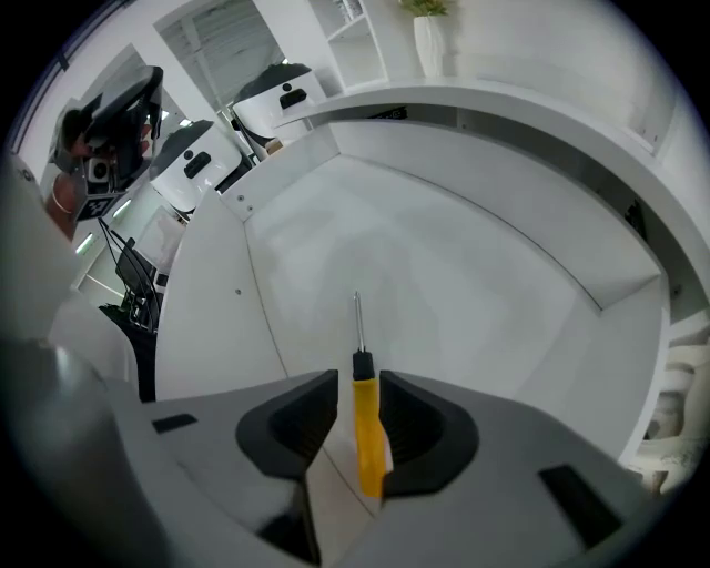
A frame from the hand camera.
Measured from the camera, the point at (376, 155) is 258 millimeters away.
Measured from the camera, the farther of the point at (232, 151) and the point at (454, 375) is the point at (232, 151).
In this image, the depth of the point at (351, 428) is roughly 120 millimeters.
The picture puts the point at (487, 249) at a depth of 147 millimeters.
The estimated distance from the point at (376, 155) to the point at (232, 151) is 1090 millimeters.
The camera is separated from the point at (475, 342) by 121 millimeters.
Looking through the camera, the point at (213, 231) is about 202 millimeters away.
